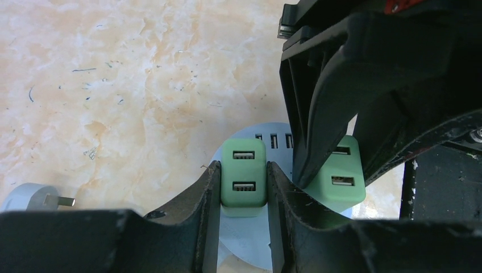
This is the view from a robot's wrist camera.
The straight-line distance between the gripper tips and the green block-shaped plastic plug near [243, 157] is 1.3 centimetres.
